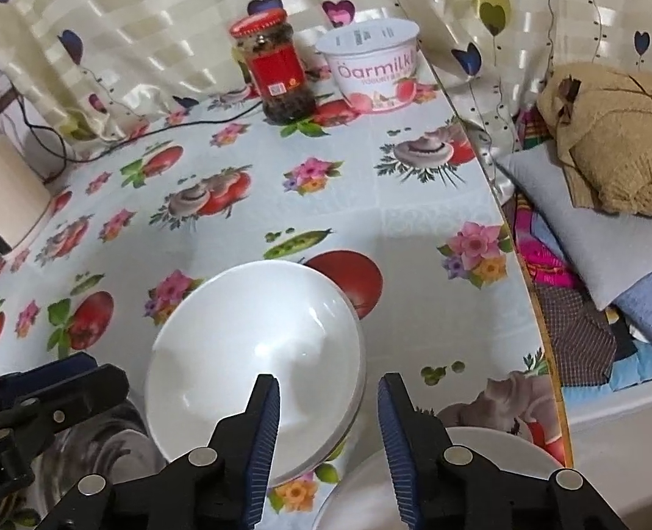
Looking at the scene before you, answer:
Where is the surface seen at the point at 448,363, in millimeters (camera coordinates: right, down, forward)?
(71, 57, 204)

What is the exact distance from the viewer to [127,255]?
14.02 inches

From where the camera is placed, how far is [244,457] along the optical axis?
0.253 feet

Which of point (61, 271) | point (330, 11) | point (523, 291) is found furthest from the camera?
point (330, 11)

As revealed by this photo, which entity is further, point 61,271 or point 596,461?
point 596,461

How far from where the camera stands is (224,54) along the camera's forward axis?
0.49 meters

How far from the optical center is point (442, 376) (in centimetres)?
20.1

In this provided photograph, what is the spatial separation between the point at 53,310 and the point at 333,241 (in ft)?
1.07

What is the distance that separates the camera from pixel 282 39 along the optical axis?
0.35m

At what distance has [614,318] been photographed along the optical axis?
18.06 inches

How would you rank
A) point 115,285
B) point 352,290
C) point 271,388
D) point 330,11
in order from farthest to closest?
1. point 330,11
2. point 115,285
3. point 352,290
4. point 271,388

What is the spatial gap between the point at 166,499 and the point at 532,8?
578mm

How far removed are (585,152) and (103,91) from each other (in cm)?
70.5

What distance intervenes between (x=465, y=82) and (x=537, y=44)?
0.449 ft

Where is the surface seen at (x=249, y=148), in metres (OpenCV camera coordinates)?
(-0.088, -0.136, 0.416)

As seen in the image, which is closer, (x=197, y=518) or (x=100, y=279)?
(x=197, y=518)

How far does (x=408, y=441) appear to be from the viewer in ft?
0.27

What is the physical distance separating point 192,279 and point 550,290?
1.521 feet

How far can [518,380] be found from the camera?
183 mm

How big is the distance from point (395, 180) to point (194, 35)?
0.39 meters

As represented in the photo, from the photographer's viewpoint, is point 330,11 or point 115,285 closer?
point 115,285

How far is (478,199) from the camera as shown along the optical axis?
27.0cm

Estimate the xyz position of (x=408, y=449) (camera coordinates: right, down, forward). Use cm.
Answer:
(2.0, 4.4, 8.0)
